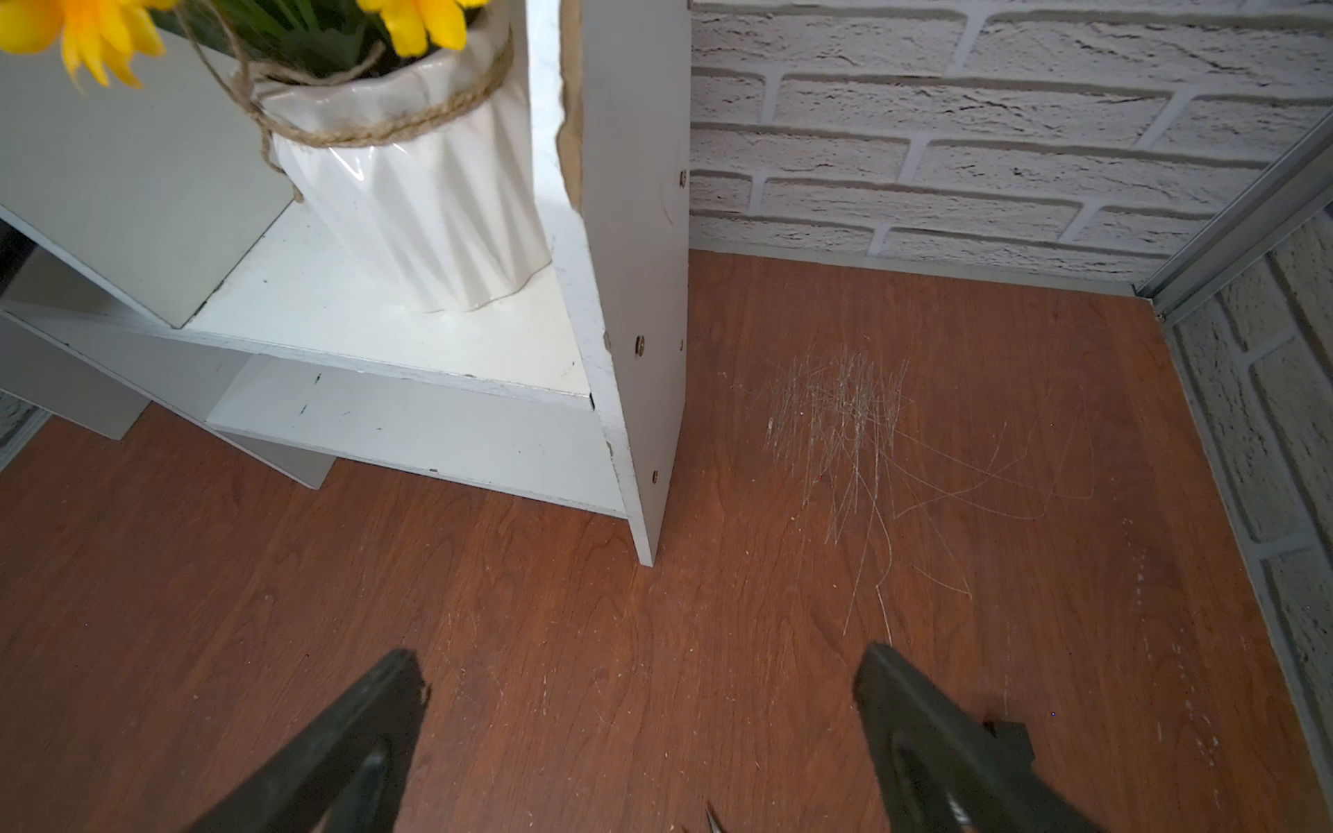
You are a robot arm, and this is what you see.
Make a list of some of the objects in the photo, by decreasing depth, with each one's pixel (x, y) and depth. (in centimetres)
- white wooden shelf: [174, 265], 19.5 cm
- white ceramic vase: [445, 217], 15.7 cm

